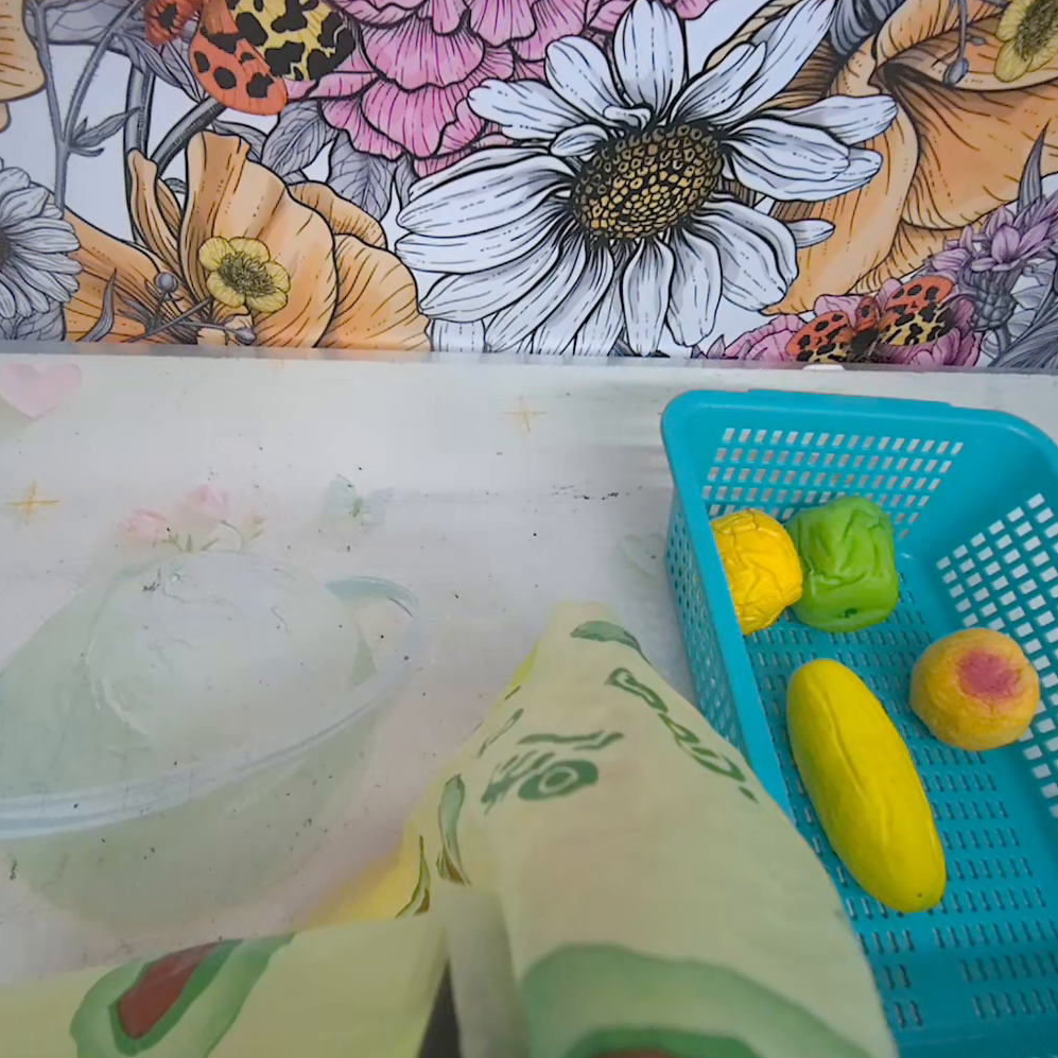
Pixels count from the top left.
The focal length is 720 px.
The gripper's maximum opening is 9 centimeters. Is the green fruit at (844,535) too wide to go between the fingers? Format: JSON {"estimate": false}
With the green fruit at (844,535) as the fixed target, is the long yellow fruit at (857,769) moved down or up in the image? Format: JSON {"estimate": "up"}
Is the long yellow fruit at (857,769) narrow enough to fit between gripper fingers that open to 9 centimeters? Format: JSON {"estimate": true}
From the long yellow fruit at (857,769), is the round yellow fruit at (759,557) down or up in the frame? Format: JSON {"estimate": "up"}
